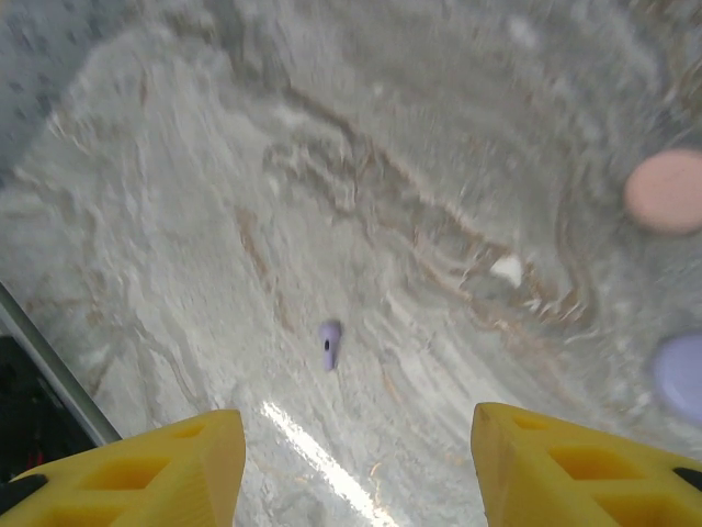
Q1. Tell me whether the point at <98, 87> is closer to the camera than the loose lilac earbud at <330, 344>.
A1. No.

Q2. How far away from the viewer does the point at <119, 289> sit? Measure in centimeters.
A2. Around 40.1 centimeters.

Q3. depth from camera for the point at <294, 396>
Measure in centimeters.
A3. 31.6 centimeters, roughly.

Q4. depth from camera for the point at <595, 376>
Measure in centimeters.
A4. I'd estimate 25.3 centimeters.

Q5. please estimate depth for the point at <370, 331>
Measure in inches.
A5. Its depth is about 12.1 inches.

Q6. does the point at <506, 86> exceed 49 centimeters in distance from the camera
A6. No.

